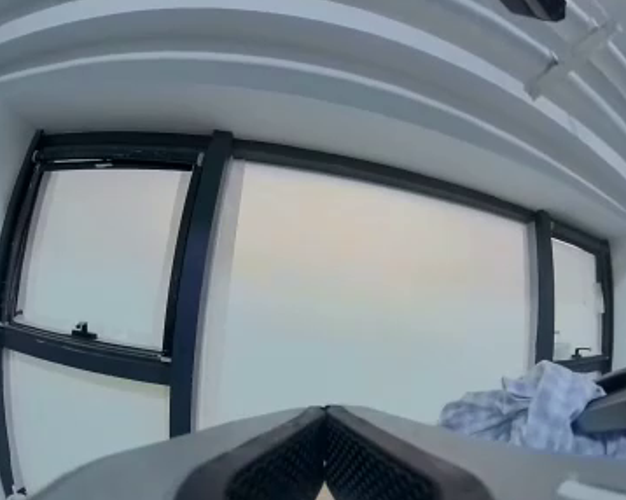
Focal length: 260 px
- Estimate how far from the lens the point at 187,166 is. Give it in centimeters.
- 94.9 centimeters
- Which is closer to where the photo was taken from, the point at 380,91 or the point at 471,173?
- the point at 380,91
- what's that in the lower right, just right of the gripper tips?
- It's a crumpled light blue and white piece of fabric.
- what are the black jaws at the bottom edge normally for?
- They're for gripping and holding objects.
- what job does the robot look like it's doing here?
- It looks like it's handling a piece of fabric, though the exact task isn't clear.
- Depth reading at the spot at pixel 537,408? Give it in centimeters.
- 15.5 centimeters
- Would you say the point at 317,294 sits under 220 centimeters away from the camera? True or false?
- true
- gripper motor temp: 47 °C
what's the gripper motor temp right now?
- 47 °C
